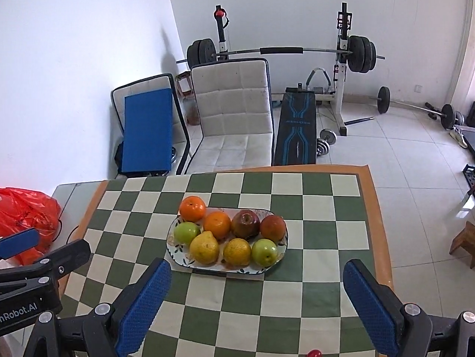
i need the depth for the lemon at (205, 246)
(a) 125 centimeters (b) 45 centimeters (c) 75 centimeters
(b)
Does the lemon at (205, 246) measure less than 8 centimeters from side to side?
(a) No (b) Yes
(b)
